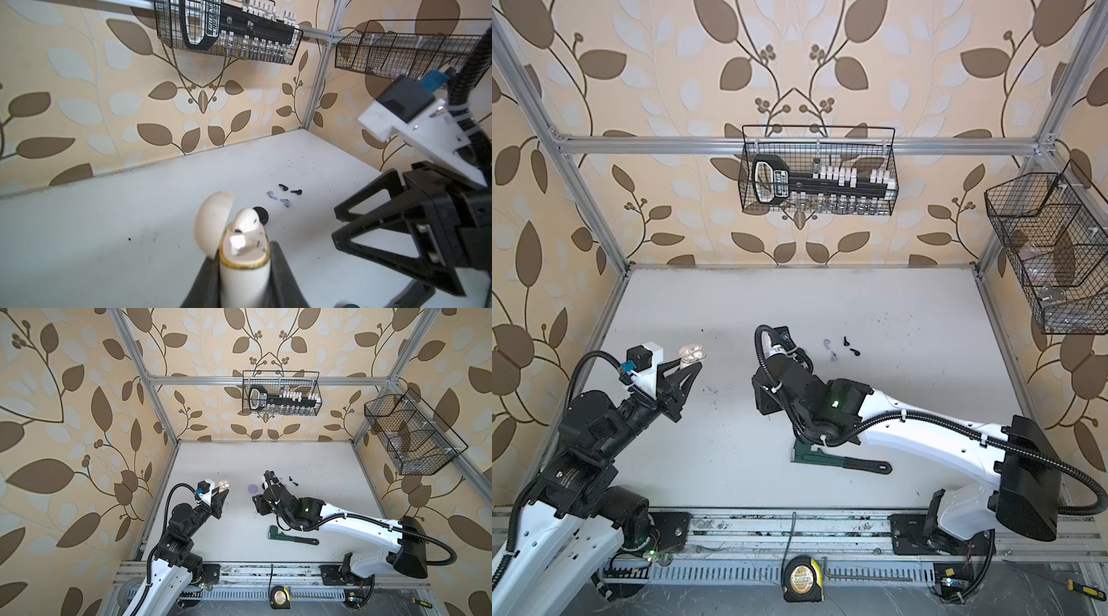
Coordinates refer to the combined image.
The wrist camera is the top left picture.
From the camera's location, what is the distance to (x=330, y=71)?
82.9 cm

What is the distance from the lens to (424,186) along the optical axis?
137 mm

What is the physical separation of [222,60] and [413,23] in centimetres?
63.6

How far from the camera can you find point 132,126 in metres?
0.52

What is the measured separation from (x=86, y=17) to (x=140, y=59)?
0.12 m

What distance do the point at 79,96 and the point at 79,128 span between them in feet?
0.27

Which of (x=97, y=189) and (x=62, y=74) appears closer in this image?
(x=62, y=74)

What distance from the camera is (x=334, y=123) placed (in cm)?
86.3

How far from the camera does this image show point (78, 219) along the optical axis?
15.26 inches

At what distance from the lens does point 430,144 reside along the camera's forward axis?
0.14 meters

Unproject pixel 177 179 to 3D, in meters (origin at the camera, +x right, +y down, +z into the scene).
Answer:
(-0.209, 0.074, 0.526)

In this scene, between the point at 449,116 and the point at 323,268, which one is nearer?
the point at 449,116

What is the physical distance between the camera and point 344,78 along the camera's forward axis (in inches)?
30.79

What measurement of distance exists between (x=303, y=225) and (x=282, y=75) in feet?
1.90

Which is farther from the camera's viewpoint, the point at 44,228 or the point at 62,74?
the point at 62,74

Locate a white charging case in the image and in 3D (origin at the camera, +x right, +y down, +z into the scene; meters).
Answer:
(244,277), at (-0.001, 0.042, 0.063)

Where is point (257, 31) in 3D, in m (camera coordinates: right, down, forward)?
(0.031, -0.287, 0.430)

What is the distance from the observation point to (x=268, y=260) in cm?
6.9
